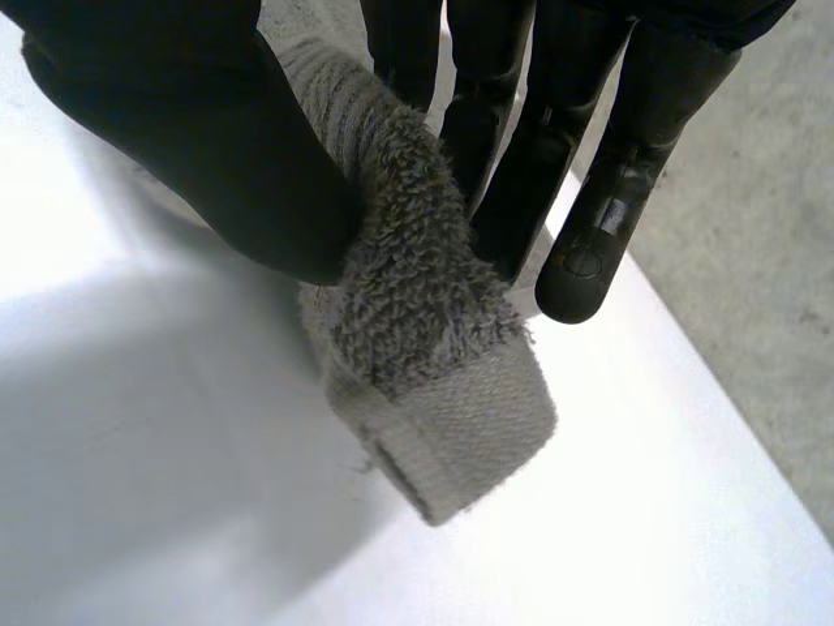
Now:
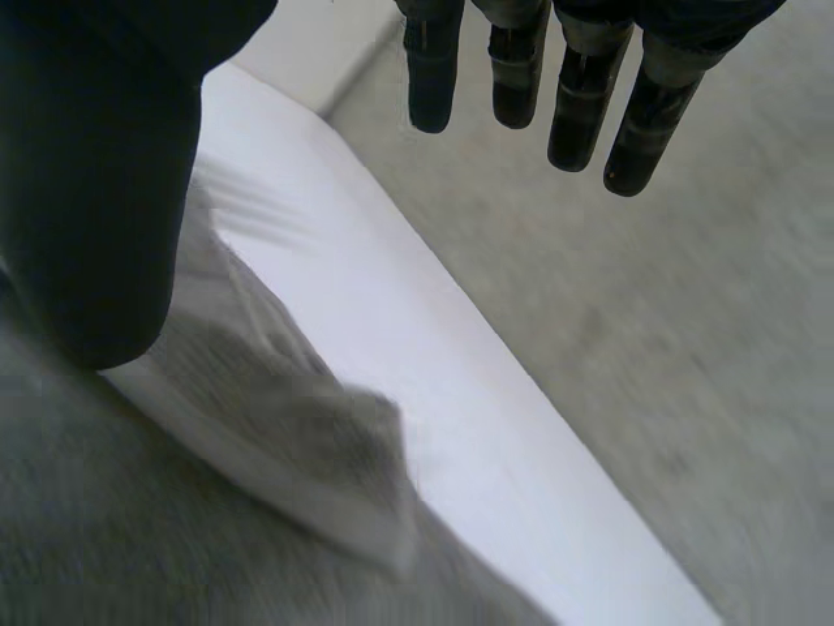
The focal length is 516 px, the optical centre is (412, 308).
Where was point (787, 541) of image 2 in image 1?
[758, 246]
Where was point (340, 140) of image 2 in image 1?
out of view
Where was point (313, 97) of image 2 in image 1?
out of view
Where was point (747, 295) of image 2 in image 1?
out of view
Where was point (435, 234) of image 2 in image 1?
out of view
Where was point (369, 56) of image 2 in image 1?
out of view
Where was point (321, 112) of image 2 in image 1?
out of view
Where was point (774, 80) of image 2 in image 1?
out of view
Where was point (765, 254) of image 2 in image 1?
out of view
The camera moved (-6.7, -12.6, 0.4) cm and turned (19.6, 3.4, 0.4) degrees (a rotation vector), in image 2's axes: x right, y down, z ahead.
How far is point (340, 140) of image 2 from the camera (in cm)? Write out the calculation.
In image 1: out of view, so can't triangulate
Estimated depth ~ 89.0 cm
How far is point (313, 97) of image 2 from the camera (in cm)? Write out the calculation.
In image 1: out of view, so can't triangulate
Estimated depth ~ 87.7 cm
